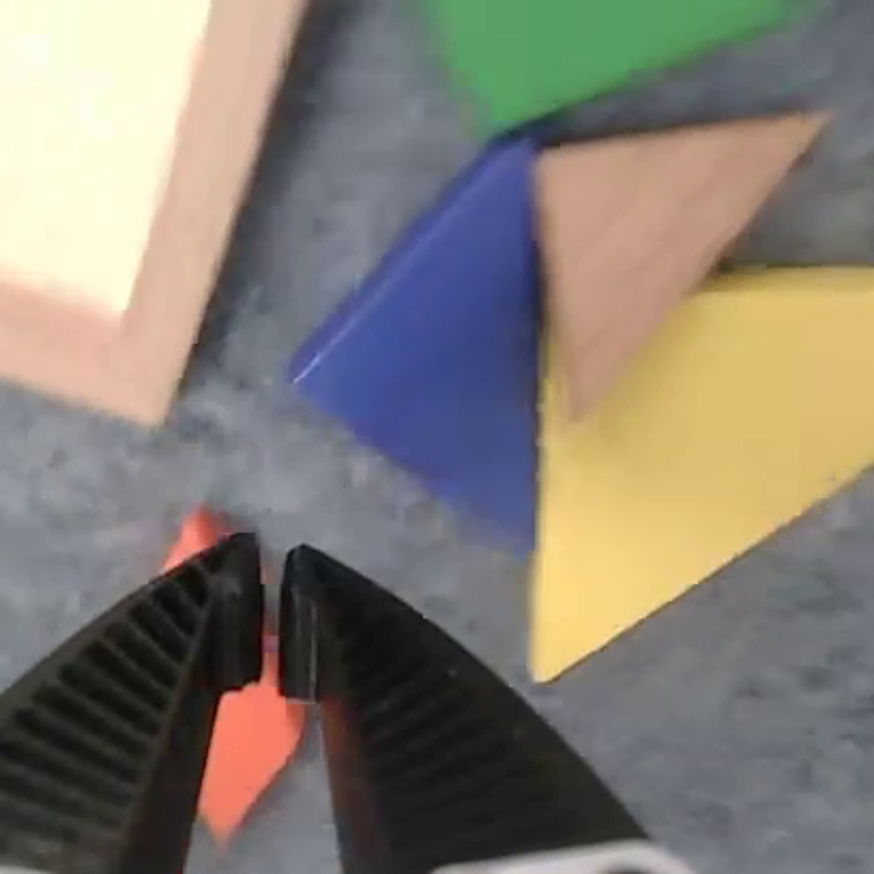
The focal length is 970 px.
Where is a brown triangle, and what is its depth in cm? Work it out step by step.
Position in the image: (645, 220)
Endpoints: (555, 151), (705, 276)
Apparent size = sqrt((705 - 555)^2 + (276 - 151)^2) = 195 px
Actual size: about 2.5 cm
Depth = focal length * actual size / apparent size = 970 * 2.5 / 195 = 12.4 cm
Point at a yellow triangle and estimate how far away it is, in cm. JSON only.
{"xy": [729, 434], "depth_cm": 13.8}
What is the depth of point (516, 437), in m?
0.141
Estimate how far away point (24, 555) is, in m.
0.166
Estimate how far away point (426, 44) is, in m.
0.119
